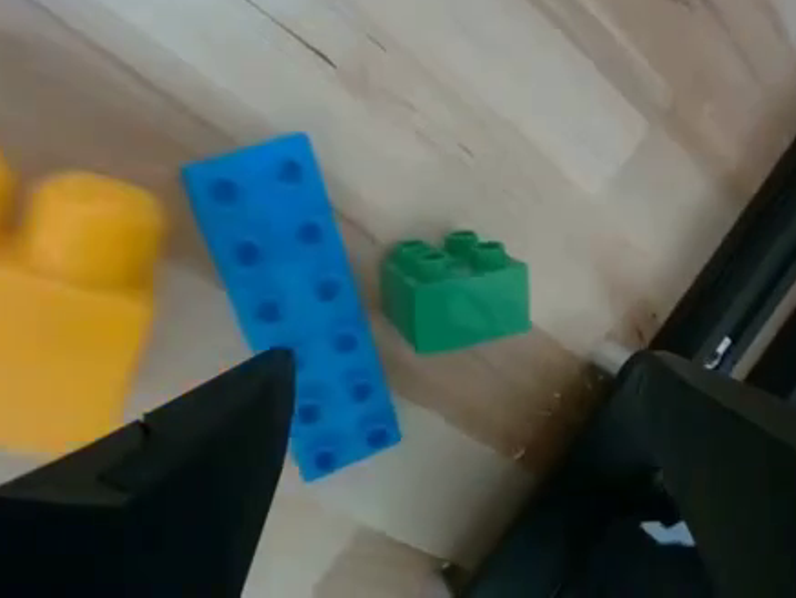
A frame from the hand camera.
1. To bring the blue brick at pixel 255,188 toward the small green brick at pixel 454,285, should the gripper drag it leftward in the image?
no
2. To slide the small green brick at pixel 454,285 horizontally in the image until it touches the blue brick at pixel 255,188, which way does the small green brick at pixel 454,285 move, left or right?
left
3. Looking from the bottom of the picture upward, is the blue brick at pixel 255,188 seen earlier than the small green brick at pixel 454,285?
no
